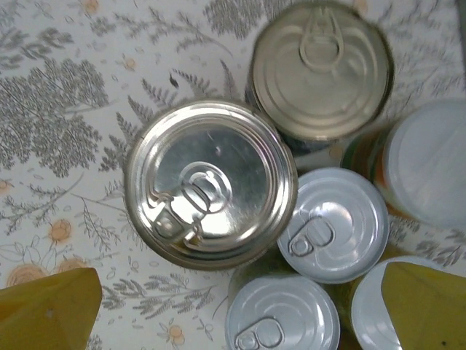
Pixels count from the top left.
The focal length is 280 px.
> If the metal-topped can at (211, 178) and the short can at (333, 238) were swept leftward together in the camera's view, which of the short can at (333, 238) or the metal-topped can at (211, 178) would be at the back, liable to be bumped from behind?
The short can
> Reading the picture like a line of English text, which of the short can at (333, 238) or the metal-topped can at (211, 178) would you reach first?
The metal-topped can
